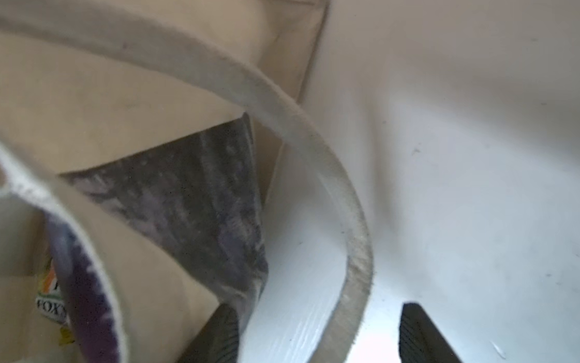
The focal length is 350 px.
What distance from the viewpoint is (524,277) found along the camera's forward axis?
176 millimetres

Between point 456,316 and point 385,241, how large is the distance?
53 mm

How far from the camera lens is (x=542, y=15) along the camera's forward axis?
169 millimetres

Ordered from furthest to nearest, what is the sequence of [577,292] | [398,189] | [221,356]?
[398,189] > [577,292] > [221,356]

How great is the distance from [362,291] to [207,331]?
0.503 ft

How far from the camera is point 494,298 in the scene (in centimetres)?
18.5

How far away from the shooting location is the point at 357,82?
0.24 metres

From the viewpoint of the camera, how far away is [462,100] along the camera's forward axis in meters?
0.20

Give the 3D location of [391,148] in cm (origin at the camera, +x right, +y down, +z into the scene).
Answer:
(6.8, -2.1, 22.2)

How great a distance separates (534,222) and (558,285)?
28mm

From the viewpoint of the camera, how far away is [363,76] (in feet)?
0.78

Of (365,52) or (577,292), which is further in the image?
(365,52)

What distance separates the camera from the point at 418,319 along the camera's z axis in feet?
0.29

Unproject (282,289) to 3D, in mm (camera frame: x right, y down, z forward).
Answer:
(-4, 72, 275)

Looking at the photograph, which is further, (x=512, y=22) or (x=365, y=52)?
(x=365, y=52)

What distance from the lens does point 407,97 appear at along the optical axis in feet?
0.71

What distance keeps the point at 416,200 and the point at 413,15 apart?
115 millimetres
